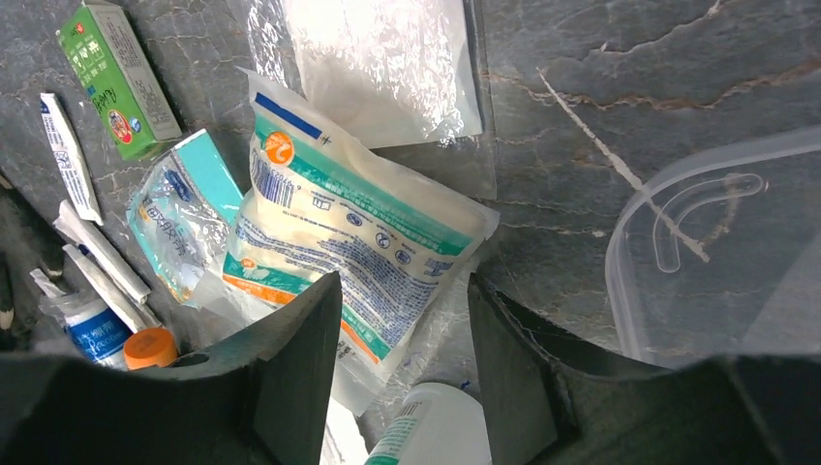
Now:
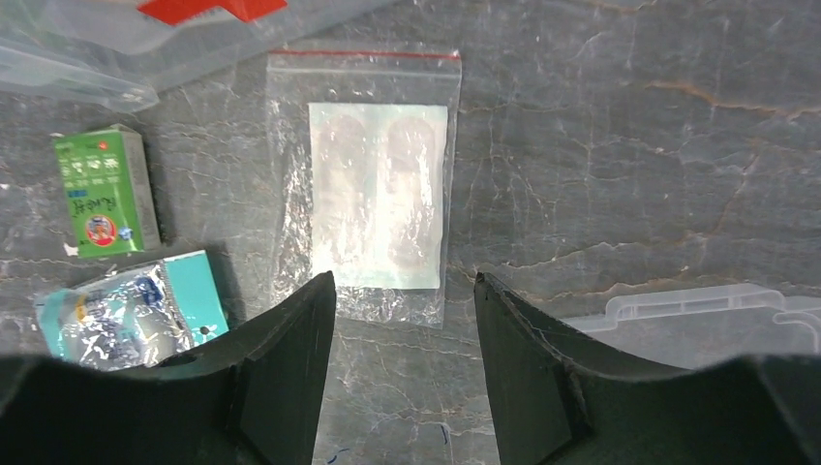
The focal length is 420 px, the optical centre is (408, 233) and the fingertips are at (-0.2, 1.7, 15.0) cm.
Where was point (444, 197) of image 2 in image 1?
out of view
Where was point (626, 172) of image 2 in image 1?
out of view
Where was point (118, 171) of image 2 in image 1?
[102, 55]
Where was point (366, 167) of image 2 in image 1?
out of view
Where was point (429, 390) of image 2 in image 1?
[504, 283]
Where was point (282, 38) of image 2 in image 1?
out of view
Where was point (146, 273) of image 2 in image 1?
[167, 165]
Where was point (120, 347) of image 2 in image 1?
[181, 243]
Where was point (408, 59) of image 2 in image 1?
out of view
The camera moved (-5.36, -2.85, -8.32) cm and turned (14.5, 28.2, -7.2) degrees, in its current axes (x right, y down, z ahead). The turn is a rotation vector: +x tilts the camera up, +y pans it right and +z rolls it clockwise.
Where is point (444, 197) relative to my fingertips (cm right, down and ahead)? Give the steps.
Match in image 1: out of view, so can't triangulate
Estimated depth ≈ 20.1 cm
Right of the camera = (x - centre x) * depth / focal length = (444 - 408) * 20.1 / 420 = 1.7 cm
Down from the camera = (y - centre y) * depth / focal length = (197 - 233) * 20.1 / 420 = -1.7 cm
Offset = (right, down, depth) - fingertips = (1.7, -1.7, 20.1) - (-0.2, 1.7, 15.0) = (1.9, -3.4, 5.1) cm
If I closed now, would that point be between the fingertips? no
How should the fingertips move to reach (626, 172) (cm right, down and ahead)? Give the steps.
Match in image 1: out of view, so can't triangulate
Estimated depth ≈ 19.6 cm
Right of the camera = (x - centre x) * depth / focal length = (626 - 408) * 19.6 / 420 = 10.2 cm
Down from the camera = (y - centre y) * depth / focal length = (172 - 233) * 19.6 / 420 = -2.8 cm
Offset = (right, down, depth) - fingertips = (10.2, -2.8, 19.6) - (-0.2, 1.7, 15.0) = (10.4, -4.5, 4.6) cm
If I closed now, would that point be between the fingertips? no
